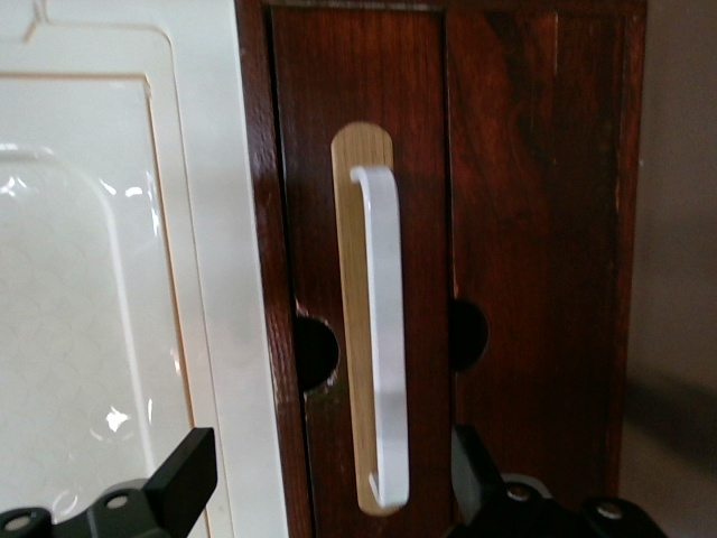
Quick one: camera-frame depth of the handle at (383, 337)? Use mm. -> 188 millimeters.
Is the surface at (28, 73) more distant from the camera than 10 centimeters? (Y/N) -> Y.
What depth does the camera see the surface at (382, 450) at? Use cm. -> 20.1 centimeters.
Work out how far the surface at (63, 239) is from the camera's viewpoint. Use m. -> 0.189 meters.
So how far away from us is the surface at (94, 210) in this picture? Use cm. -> 18.9 centimeters.
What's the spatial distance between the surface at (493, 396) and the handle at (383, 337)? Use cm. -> 9.1 centimeters.
